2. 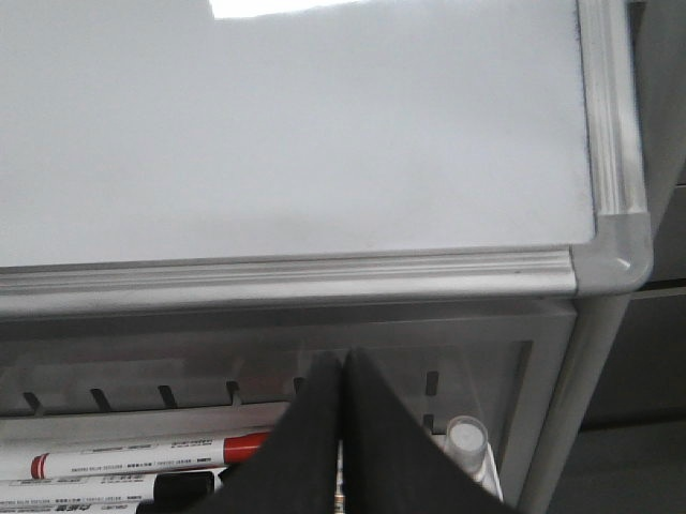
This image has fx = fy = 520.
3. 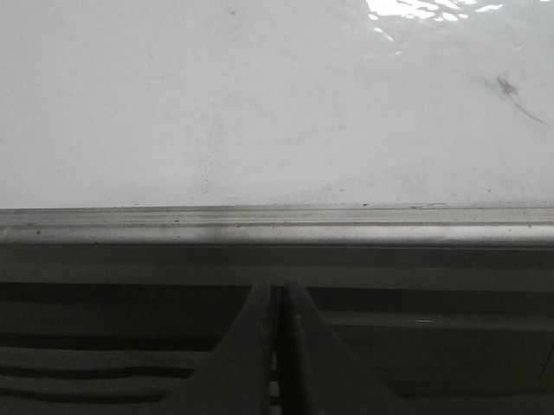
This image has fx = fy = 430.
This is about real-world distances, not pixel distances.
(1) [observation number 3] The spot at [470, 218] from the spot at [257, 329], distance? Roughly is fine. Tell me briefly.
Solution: Straight line: 15 cm.
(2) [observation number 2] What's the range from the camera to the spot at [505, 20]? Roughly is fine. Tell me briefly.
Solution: Estimated at 21 cm.
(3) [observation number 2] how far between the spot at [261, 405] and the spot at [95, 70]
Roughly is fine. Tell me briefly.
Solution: Approximately 21 cm.
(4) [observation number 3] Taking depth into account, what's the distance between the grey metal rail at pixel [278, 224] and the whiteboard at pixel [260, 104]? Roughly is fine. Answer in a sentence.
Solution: My estimate is 6 cm.
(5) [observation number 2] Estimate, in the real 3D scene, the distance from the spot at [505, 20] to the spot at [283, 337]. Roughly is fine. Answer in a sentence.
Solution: It's about 18 cm.
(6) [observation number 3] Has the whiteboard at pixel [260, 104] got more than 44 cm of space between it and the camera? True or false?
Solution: false
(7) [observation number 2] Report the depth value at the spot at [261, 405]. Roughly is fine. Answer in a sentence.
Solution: It's 33 cm away.
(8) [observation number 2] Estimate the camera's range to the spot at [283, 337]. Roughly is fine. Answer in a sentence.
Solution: I'd estimate 28 cm.
